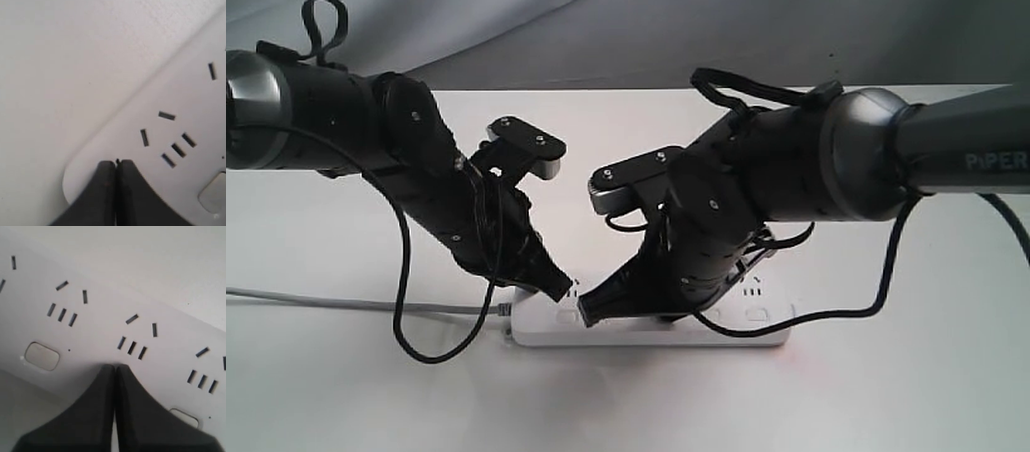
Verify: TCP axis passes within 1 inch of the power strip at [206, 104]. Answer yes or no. No
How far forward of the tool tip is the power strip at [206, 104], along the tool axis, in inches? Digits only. 0.9
